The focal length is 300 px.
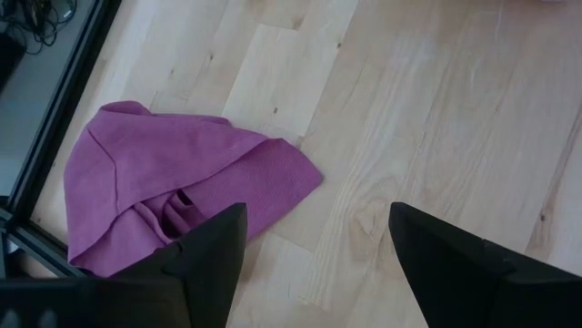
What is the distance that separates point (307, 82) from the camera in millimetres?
278

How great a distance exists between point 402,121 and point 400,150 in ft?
0.082

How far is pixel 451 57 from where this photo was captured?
242 mm

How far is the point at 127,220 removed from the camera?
26.0cm

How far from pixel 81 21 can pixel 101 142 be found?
0.201 metres

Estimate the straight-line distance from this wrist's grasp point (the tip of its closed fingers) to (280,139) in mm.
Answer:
158

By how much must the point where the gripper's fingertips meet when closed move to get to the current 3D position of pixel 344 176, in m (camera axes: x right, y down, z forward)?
(0.034, -0.011, 0.145)

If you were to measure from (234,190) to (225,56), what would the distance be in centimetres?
14.7

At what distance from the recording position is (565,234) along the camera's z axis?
20.1 centimetres

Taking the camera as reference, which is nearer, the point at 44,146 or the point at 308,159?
the point at 308,159

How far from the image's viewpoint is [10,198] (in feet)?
1.164

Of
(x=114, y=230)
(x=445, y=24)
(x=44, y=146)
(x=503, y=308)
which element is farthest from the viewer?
(x=44, y=146)

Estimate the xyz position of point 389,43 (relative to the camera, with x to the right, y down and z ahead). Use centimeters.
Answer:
(8.6, -11.0, 26.0)

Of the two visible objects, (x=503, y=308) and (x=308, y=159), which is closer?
(x=503, y=308)

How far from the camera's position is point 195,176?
0.898ft

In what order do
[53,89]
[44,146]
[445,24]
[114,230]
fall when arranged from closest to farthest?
[445,24]
[114,230]
[44,146]
[53,89]

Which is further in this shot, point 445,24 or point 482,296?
point 445,24

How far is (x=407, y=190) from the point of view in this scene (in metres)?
0.237

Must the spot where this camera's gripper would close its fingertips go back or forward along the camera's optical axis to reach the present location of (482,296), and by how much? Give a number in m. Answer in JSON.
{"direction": "back", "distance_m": 0.049}

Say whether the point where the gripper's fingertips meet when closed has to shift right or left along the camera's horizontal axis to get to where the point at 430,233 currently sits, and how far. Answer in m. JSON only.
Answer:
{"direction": "right", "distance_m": 0.027}

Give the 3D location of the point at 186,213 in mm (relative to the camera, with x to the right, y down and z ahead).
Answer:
(-99, 44, 274)

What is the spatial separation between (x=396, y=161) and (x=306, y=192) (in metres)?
0.080

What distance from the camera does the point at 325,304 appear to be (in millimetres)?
243

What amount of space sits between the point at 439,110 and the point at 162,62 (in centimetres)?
29.8

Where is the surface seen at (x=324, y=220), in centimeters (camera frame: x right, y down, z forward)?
(2.7, 4.7, 25.4)

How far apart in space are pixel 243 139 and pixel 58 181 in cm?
27.0

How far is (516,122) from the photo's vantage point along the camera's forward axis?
221 mm
